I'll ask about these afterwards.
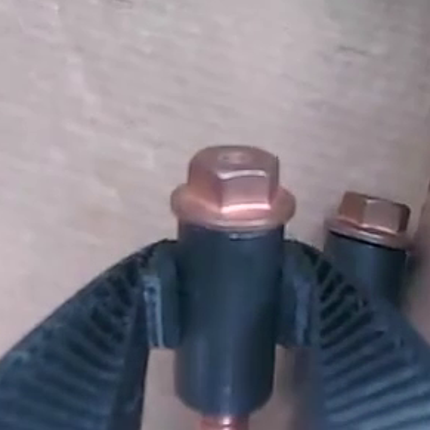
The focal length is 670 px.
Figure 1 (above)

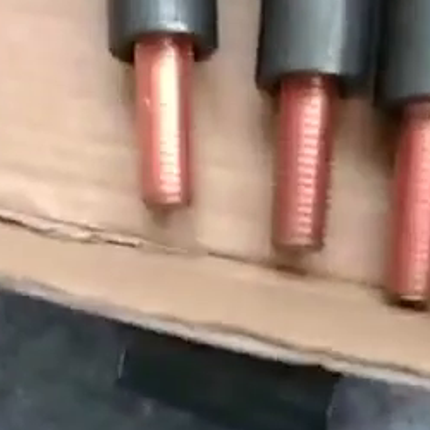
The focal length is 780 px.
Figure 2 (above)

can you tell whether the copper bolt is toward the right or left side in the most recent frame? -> right
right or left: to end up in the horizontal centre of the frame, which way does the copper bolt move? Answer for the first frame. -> left
